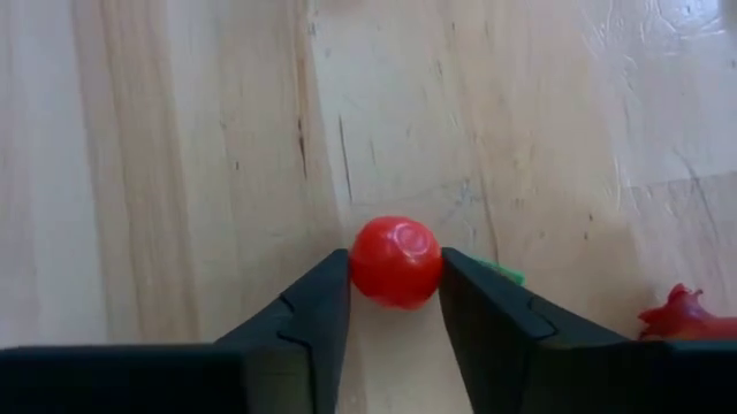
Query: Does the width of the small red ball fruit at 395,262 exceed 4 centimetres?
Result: no
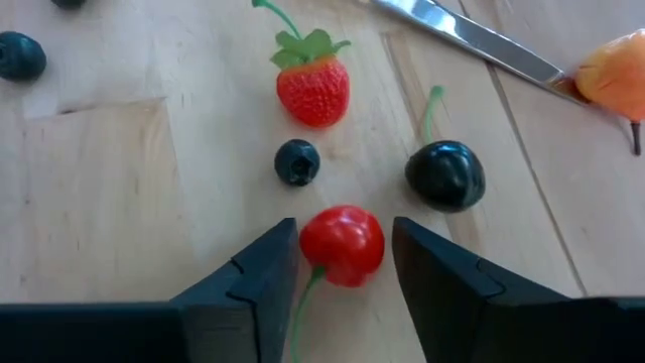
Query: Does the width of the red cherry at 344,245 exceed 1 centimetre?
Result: yes
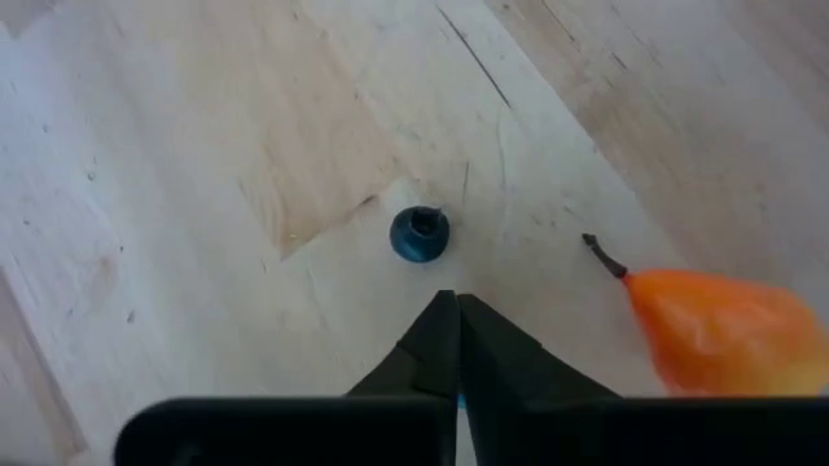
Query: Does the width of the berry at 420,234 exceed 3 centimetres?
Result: no
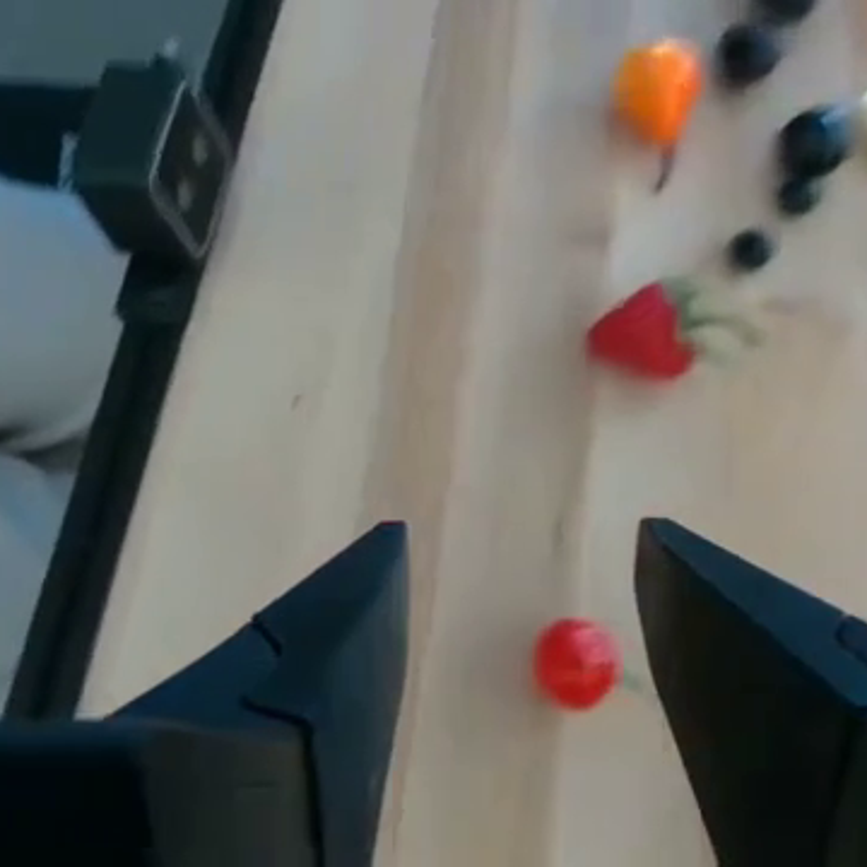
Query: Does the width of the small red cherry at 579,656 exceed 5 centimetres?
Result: no
